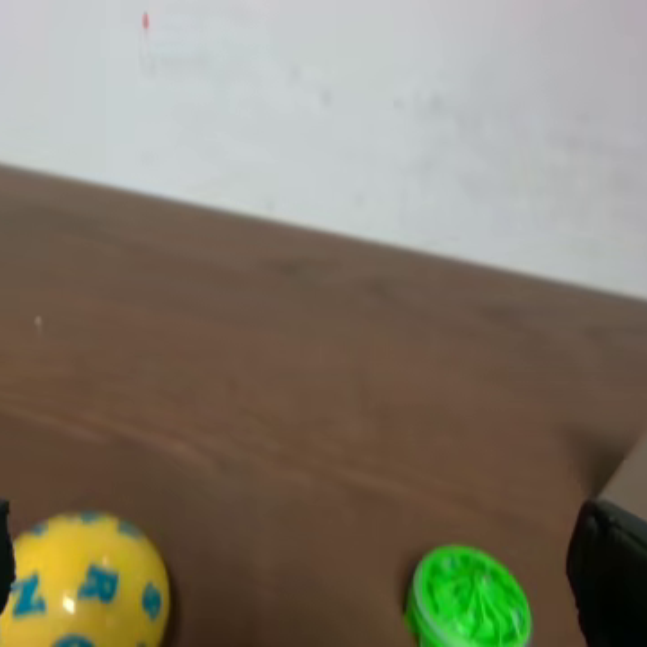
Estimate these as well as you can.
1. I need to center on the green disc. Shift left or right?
Right
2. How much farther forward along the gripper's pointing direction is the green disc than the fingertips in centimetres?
About 9.6 cm
